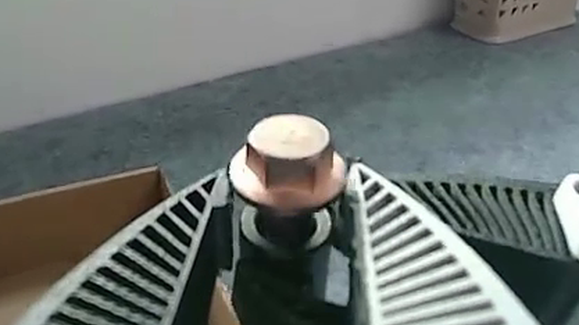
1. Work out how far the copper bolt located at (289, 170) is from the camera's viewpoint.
0.110m
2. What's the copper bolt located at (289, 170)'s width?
0.019m
